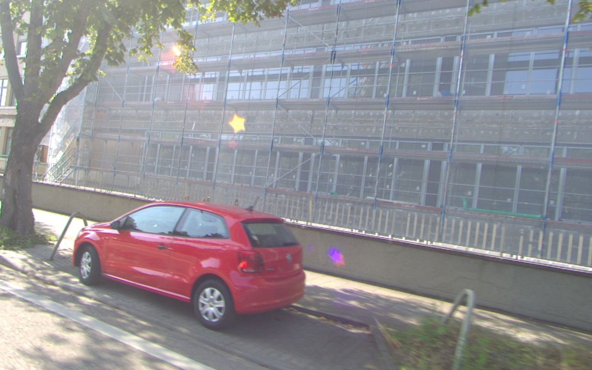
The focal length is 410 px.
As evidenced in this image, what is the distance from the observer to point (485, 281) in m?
7.71

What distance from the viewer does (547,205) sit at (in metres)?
13.9

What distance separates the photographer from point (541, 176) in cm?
1402

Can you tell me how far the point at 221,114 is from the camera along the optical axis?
890 inches

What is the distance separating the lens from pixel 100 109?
81.8ft

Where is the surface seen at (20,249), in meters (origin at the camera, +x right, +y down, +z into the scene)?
(-5.17, 1.16, 7.31)

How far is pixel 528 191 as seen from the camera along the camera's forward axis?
15.5 metres

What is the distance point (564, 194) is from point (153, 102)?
1963 cm

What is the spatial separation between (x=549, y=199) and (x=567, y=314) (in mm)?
7862

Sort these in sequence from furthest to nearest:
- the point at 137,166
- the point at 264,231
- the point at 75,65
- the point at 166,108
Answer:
the point at 137,166 → the point at 166,108 → the point at 75,65 → the point at 264,231

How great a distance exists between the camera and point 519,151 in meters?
14.4

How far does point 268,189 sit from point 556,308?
13.1 meters

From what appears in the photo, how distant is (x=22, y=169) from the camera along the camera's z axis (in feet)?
26.9

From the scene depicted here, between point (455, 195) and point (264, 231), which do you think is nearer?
point (264, 231)

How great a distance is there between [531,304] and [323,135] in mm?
11514

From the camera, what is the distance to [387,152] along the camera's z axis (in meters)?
16.6

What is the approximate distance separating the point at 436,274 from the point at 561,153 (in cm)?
860

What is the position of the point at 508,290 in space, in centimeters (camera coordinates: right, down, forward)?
(379, 182, 755)

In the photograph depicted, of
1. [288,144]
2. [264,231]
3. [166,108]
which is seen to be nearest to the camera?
[264,231]

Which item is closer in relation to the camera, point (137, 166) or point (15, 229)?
point (15, 229)

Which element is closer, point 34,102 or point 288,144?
point 34,102

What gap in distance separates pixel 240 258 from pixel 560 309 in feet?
18.9

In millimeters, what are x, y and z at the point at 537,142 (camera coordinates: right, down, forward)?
(7996, -1355, 14170)
